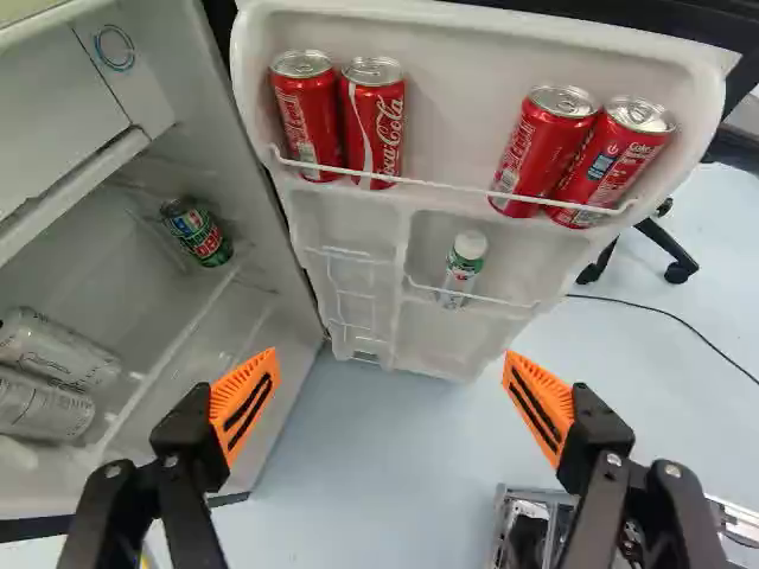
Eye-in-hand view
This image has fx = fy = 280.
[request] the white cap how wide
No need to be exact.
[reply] 4 cm
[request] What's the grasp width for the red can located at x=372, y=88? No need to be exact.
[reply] 5 cm
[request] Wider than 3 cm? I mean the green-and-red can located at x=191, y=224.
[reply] Yep
